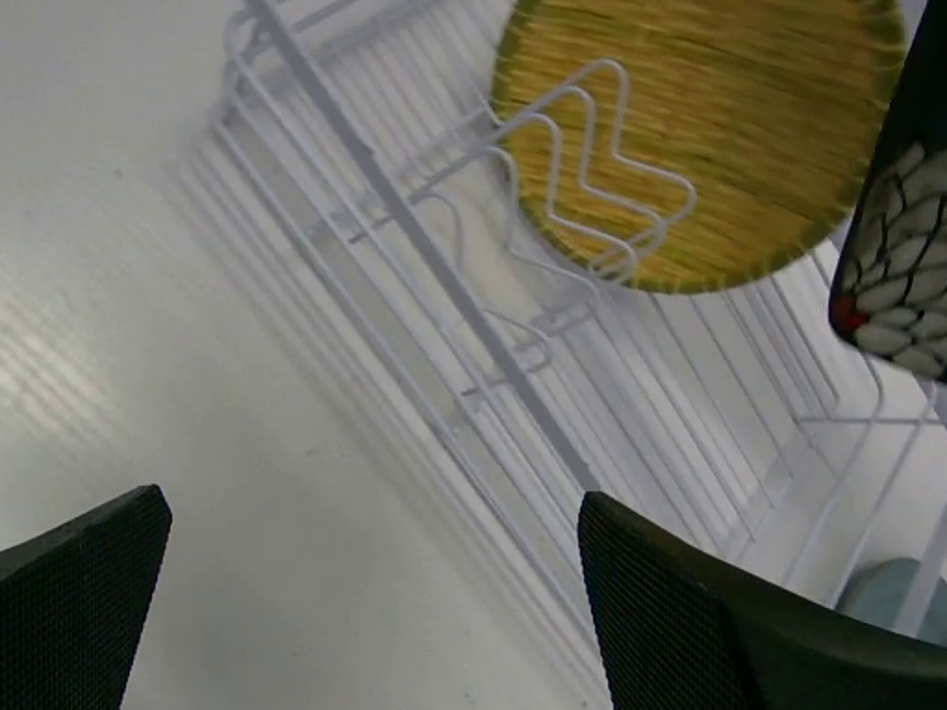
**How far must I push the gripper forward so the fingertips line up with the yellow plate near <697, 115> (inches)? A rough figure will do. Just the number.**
9

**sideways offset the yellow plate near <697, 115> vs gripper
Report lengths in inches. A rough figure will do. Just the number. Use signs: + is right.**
5

